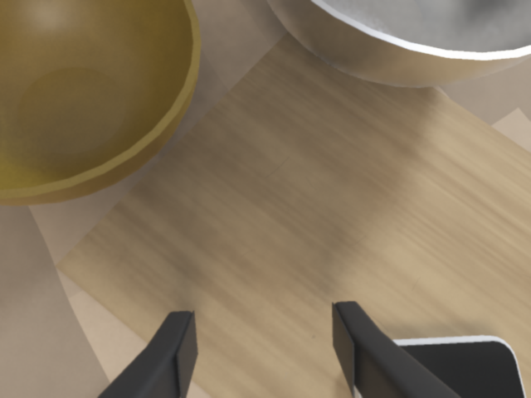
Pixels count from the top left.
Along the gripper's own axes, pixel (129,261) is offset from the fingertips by 5.8 cm to the left, 1.9 cm up and 2.3 cm forward.
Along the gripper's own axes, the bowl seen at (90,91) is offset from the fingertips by 8.5 cm to the left, 9.6 cm up and 5.6 cm forward.
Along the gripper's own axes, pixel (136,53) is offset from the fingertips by 6.3 cm to the left, 11.5 cm up and 6.2 cm forward.
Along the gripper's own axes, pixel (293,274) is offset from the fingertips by 1.4 cm to the right, 1.1 cm up and 2.8 cm forward.
